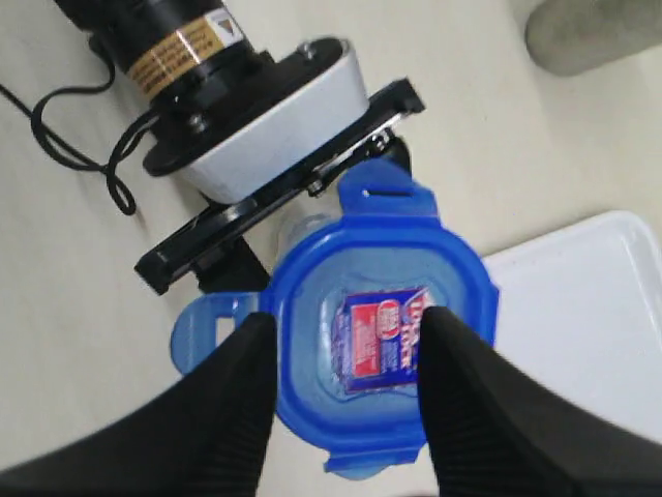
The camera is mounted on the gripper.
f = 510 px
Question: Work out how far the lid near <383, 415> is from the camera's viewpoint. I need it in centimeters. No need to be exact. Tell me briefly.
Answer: I'd say 17 centimetres.

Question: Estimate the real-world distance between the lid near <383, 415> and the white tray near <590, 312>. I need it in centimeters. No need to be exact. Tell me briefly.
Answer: Around 28 centimetres.

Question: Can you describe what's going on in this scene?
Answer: Two dark gripper fingers reach in from the bottom over a clear container with a blue clip-on lid, on a pale surface. A black and white device with a cable sits at the upper left, a flat white item lies on the right, and part of a grey cylindrical object shows in the top right corner.

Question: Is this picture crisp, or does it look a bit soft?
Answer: It looks a bit soft, with fine details such as the small print blurred.

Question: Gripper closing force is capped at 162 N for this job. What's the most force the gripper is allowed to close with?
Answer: The closing force is capped at 162 N.

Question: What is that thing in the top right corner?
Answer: It's a grey, rounded, cylinder-like object that is only partly in view.

